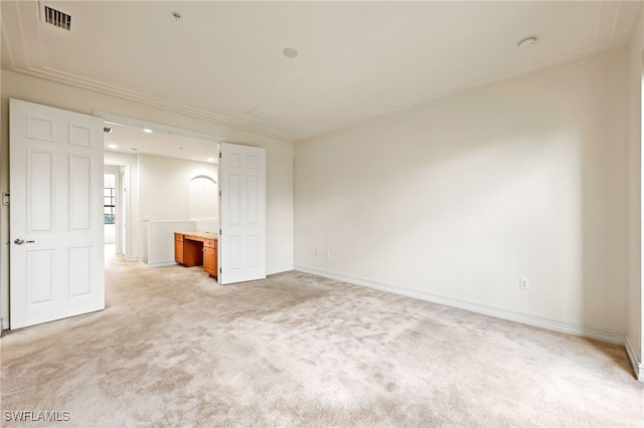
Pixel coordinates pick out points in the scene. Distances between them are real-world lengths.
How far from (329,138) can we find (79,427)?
187 inches

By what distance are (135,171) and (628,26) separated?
27.9 ft

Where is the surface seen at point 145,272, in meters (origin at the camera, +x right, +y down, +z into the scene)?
(-3.59, 1.20, 5.67)

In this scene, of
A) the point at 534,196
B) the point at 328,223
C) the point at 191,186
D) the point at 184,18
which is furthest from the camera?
the point at 191,186

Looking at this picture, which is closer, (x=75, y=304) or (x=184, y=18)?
(x=184, y=18)

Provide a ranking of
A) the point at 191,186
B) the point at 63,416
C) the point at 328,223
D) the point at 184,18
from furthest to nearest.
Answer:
the point at 191,186 → the point at 328,223 → the point at 184,18 → the point at 63,416

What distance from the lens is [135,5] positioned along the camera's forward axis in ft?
6.95

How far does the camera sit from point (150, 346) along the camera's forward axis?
2.52 metres

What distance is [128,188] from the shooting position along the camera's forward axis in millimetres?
7023

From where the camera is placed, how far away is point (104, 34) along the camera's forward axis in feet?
8.07

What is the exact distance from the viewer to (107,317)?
126 inches

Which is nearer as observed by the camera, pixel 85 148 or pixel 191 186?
pixel 85 148

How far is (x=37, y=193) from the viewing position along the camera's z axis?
3029 millimetres

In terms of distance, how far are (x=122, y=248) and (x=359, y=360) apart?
329 inches

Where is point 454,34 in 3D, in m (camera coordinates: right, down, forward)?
(1.18, -1.60, 2.49)

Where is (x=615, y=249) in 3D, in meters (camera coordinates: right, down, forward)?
(2.70, 0.33, 2.57)

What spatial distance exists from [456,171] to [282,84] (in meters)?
2.45

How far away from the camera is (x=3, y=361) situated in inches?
88.9

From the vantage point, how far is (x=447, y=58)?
2.88 meters

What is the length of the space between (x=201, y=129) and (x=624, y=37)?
5.04 m

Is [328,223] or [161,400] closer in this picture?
[161,400]

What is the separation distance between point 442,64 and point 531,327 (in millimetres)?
2949

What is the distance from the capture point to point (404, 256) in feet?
13.4
